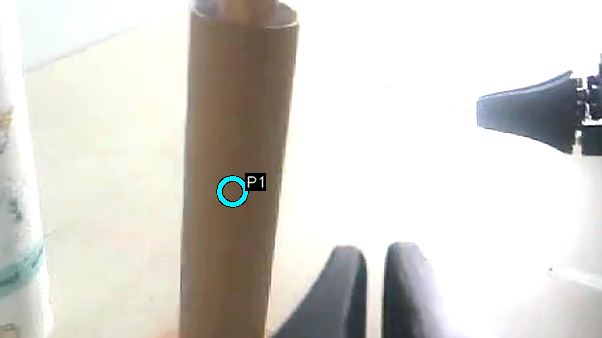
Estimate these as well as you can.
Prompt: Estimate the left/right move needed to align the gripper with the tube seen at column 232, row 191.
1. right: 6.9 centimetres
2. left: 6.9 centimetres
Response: 2. left: 6.9 centimetres

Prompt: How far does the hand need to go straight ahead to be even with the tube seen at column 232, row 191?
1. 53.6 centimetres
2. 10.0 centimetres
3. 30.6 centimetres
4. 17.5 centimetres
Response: 4. 17.5 centimetres

